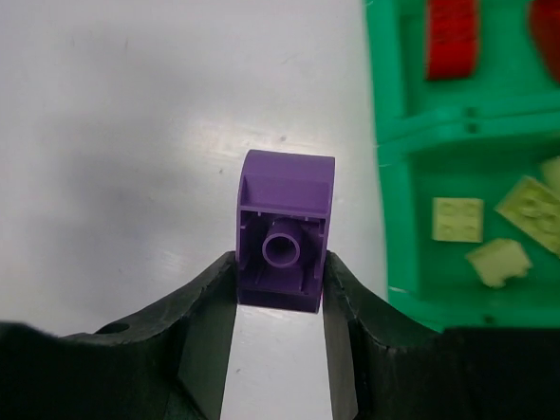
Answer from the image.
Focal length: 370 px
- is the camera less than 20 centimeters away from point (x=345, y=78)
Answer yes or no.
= No.
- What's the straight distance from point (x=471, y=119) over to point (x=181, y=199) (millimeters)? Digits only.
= 244
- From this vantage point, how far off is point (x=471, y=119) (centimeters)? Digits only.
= 20.8
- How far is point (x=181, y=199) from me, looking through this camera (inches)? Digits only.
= 13.5
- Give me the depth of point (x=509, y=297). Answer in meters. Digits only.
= 0.239
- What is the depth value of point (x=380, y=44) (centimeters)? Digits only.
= 26.2
